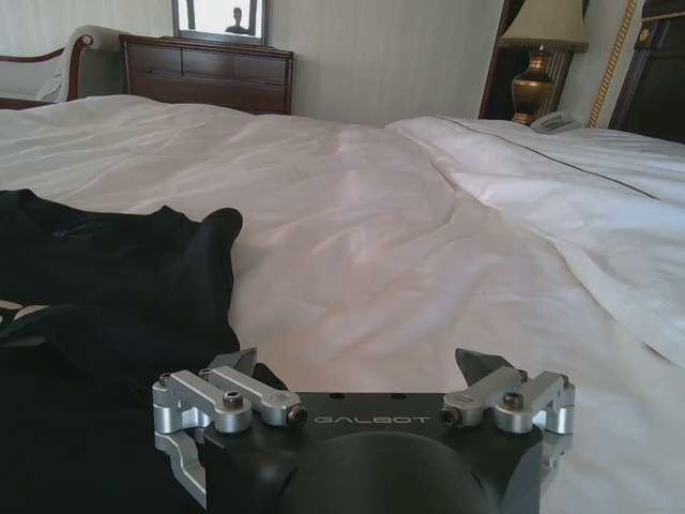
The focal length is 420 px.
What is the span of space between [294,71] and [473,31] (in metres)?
1.45

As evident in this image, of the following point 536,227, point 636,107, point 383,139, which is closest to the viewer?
point 536,227

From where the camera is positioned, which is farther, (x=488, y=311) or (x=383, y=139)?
(x=383, y=139)

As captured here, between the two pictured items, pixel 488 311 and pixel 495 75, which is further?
pixel 495 75

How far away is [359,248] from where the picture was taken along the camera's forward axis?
1.643 ft

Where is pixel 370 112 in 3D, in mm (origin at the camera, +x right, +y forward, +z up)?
(277, 3522, 1245)

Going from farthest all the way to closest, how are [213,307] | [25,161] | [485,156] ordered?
[485,156]
[25,161]
[213,307]

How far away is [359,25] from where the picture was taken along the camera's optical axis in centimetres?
324.4

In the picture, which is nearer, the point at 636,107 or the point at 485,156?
the point at 485,156

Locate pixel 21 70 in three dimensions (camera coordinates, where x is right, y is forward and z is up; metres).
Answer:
(-2.381, 3.130, 1.440)

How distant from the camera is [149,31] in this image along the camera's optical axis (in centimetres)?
319.2

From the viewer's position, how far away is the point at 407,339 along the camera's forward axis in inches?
13.83

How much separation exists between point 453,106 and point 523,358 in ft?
11.72

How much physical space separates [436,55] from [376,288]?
3.47 m

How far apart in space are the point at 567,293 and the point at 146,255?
17.64 inches

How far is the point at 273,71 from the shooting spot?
2.90 m

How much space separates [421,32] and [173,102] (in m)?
1.97

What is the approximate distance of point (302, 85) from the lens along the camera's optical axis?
340.9 centimetres

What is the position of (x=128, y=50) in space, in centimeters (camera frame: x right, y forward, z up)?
(-141.6, 281.2, 142.5)

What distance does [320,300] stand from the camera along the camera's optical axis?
0.40m

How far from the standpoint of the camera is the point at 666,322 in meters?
0.33

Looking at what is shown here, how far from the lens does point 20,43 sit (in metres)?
3.18

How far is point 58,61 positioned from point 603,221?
3.87m
